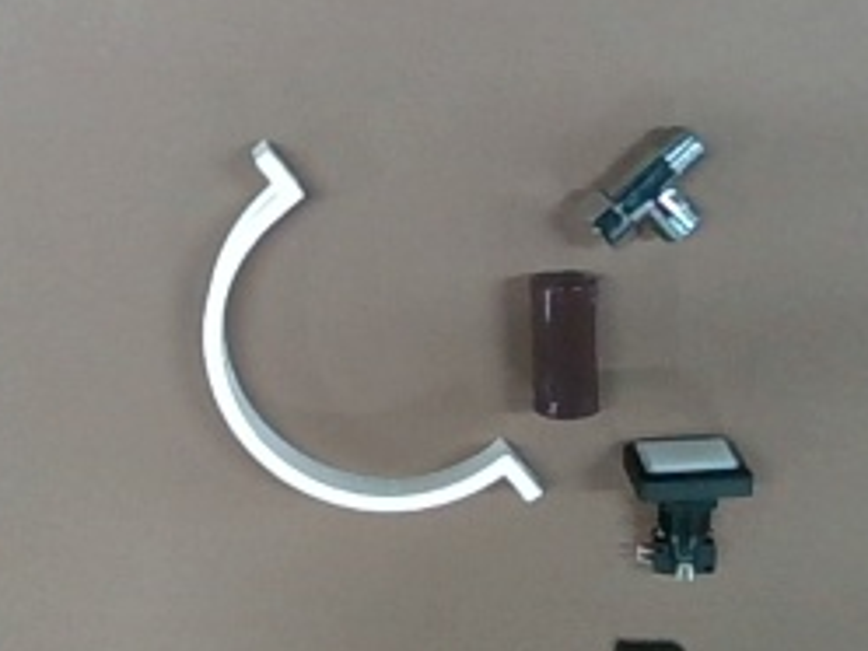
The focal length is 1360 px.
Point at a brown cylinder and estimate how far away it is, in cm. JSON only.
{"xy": [568, 365], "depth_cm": 59.0}
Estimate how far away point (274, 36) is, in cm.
59.3
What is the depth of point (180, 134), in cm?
60.2
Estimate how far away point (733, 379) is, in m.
0.619
